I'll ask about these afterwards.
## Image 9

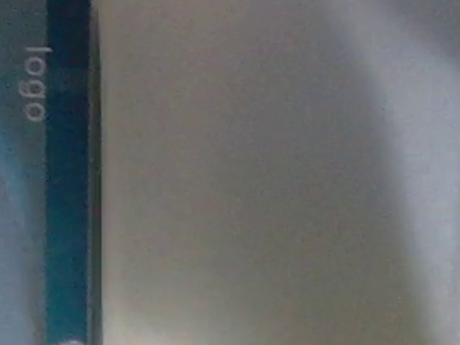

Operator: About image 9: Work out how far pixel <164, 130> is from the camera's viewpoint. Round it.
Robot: About 10 cm.
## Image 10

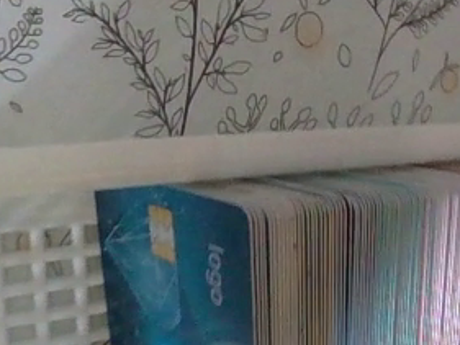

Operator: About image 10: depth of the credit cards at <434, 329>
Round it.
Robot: About 13 cm.
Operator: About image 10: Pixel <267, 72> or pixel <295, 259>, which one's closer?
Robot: Pixel <295, 259>.
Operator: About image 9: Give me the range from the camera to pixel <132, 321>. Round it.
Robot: About 10 cm.
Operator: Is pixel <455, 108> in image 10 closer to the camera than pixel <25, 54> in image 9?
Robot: No.
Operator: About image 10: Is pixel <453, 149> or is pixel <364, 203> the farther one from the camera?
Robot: Pixel <453, 149>.
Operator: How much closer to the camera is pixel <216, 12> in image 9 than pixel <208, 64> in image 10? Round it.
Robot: 7 cm.
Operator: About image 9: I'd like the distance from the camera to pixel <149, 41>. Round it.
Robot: About 10 cm.
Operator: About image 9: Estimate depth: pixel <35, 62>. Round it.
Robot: About 10 cm.
